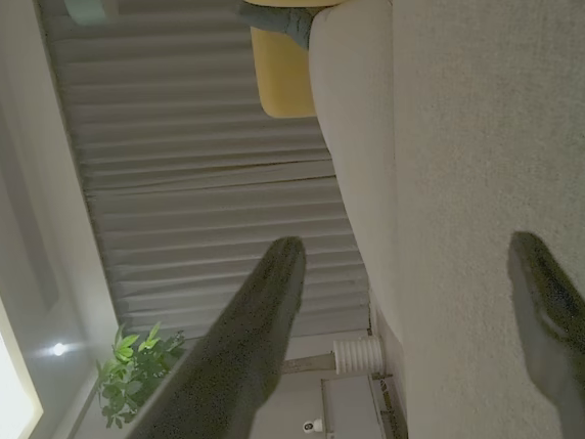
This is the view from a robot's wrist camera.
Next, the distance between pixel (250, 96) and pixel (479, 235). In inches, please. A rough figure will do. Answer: About 153 in.
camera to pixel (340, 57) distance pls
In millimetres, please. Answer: About 1038 mm.
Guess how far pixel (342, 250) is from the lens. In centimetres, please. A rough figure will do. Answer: About 437 cm.
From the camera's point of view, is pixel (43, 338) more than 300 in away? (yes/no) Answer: No.
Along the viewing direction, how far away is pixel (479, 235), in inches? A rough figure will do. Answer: About 8 in.
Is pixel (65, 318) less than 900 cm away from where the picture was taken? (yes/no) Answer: Yes.
